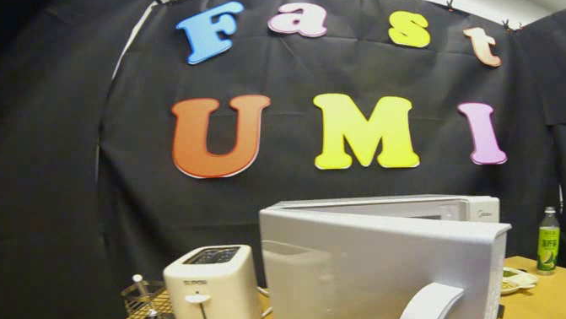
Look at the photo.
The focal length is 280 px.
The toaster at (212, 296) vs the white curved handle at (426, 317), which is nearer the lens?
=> white curved handle
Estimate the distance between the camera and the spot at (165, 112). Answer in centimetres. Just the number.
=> 88
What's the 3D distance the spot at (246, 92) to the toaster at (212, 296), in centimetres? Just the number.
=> 76
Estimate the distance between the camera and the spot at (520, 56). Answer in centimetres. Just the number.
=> 95
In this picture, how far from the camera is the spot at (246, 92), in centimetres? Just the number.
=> 92
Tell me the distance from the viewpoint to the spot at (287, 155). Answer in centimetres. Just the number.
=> 86
